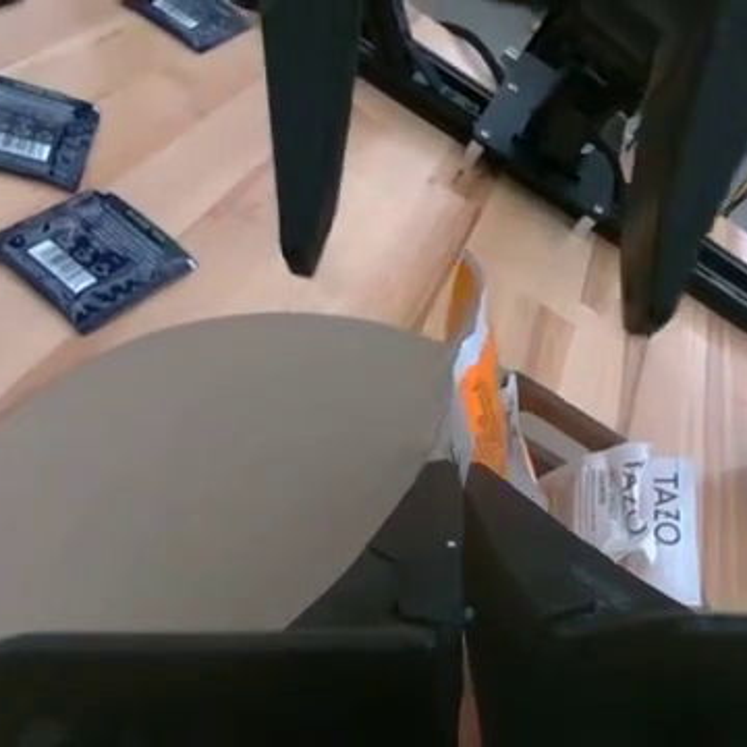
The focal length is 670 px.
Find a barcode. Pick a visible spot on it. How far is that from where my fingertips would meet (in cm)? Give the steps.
Where the fingertips would meet: pixel (457, 493), depth ≈ 10.9 cm
Barcode: pixel (46, 252), depth ≈ 31.0 cm
Ahead = object depth − fingertip depth = 31.0 − 10.9 = 20.1 cm
Right of the fingertips ≈ -17.0 cm
Down from the fingertips ≈ -7.7 cm
Straight-line distance = √(ahead² + right² + down²) = √(20.1² + (-17.0)² + (-7.7)²) = 27.4 cm
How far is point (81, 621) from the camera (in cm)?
23.3
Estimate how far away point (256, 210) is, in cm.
39.6
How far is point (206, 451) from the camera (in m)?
0.291
